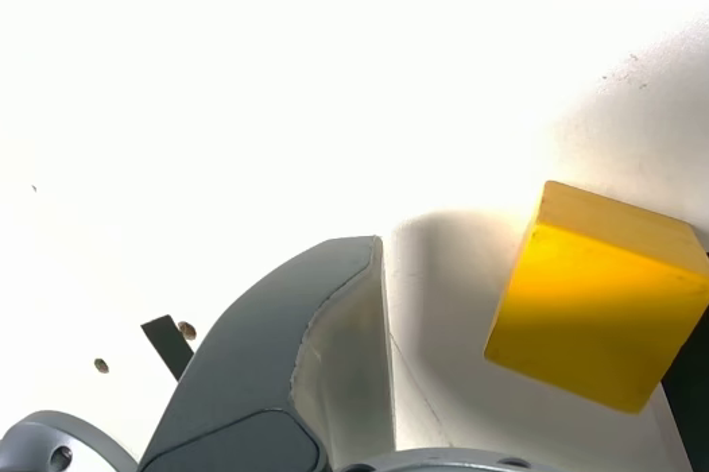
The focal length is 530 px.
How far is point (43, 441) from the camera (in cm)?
27.6
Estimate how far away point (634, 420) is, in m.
0.173
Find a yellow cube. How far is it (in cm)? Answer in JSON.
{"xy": [612, 286], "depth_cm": 11.8}
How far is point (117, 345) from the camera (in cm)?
24.5
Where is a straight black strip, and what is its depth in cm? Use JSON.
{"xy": [696, 383], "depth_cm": 16.1}
